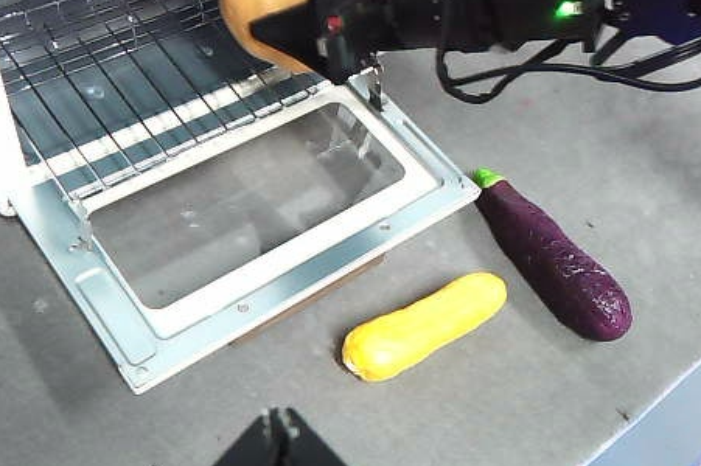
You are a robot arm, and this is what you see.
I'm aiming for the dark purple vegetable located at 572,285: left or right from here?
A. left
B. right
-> B.
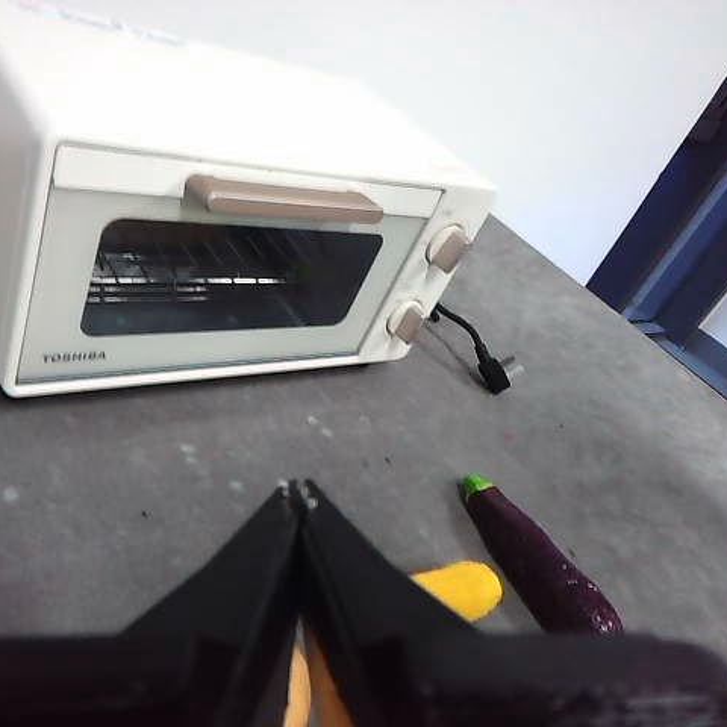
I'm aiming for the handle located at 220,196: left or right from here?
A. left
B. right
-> A.
